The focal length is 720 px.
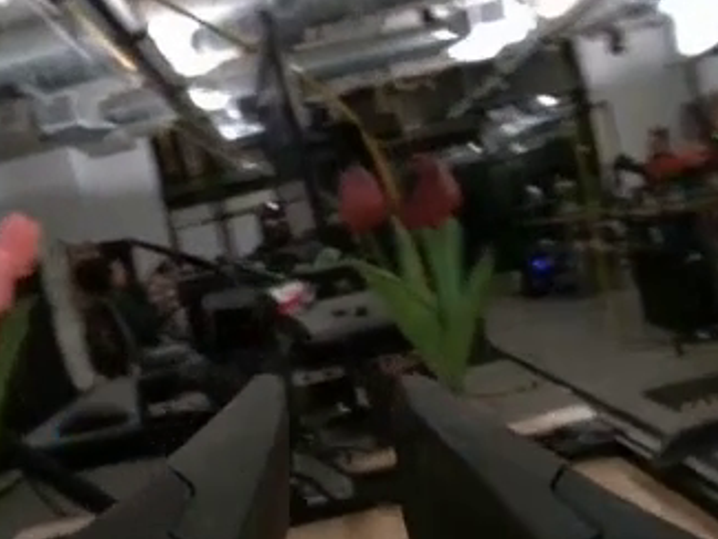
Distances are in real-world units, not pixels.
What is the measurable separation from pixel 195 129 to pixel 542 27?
2.850 metres

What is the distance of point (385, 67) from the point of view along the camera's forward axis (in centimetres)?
578.0

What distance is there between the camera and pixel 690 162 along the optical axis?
544.2cm

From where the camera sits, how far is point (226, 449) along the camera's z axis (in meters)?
0.076

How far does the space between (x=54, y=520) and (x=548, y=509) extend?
0.986 meters

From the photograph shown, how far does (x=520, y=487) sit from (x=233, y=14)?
15.343 ft

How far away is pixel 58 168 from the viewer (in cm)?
542.1

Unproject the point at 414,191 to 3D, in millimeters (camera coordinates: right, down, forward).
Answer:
(34, -50, 470)

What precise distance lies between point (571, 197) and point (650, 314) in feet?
4.095

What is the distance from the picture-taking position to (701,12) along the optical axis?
18.731 ft

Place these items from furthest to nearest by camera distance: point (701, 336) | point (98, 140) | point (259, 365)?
point (98, 140)
point (701, 336)
point (259, 365)

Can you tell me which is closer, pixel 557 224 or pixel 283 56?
pixel 283 56

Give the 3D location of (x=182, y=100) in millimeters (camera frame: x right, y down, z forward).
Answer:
(-1252, -1189, 4943)

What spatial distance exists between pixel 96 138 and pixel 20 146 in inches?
24.61

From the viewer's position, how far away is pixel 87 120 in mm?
5211

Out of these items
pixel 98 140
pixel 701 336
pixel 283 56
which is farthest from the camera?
pixel 98 140

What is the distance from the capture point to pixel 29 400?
480.6 cm

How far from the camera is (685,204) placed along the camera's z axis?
532.9 cm

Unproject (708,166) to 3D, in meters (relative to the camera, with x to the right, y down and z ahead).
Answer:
(2.448, -0.726, 5.357)

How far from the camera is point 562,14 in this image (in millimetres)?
5636

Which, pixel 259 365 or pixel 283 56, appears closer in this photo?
pixel 259 365

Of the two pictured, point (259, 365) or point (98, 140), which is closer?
point (259, 365)

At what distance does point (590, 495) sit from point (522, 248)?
6149mm
